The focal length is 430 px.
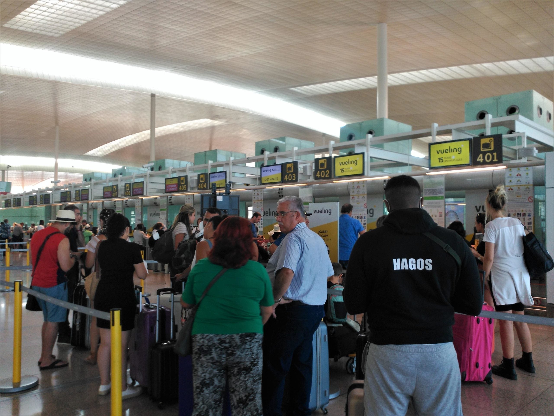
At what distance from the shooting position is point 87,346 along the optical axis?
5680mm

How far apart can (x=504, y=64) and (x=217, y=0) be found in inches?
453

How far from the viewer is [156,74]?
19781mm

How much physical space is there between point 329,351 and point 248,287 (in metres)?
2.59

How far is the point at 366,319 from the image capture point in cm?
433

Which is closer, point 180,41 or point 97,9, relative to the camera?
point 97,9

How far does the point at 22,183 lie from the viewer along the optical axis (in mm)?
56062

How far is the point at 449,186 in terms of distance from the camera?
955 centimetres

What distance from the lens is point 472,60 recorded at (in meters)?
16.2

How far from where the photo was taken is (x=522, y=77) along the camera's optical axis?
1794 centimetres

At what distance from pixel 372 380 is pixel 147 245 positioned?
41.5 feet

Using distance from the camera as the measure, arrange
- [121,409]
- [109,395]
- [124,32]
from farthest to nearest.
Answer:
[124,32] → [109,395] → [121,409]

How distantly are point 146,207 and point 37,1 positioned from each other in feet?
28.6

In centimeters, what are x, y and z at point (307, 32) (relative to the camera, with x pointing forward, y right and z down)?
(1423, 99, -576)

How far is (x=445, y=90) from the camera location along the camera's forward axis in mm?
20672

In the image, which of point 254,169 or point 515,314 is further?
point 254,169

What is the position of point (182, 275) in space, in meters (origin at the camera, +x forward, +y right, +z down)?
(4.38, -0.96, 0.68)

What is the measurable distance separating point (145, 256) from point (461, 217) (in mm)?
9714

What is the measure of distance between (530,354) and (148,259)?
12094 millimetres

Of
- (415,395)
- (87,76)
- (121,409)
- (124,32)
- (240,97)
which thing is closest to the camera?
(415,395)

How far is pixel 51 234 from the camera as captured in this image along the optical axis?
4875mm

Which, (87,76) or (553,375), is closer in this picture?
(553,375)

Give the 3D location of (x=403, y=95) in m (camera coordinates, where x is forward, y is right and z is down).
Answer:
(21.50, 6.30, -5.59)
